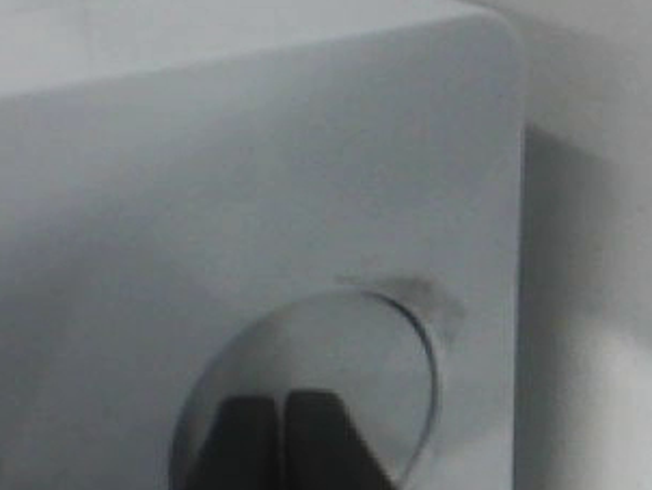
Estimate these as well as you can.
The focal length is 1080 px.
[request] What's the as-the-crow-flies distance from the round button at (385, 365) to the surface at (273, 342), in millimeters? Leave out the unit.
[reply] 15
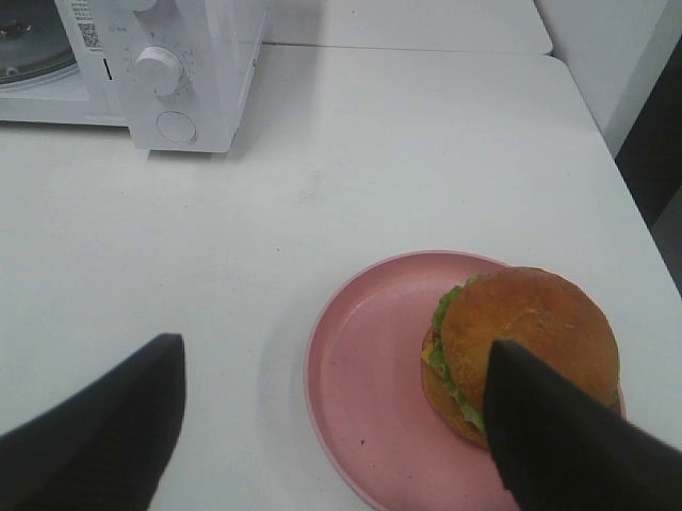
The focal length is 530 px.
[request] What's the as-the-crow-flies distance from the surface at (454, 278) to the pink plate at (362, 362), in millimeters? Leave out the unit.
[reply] 104
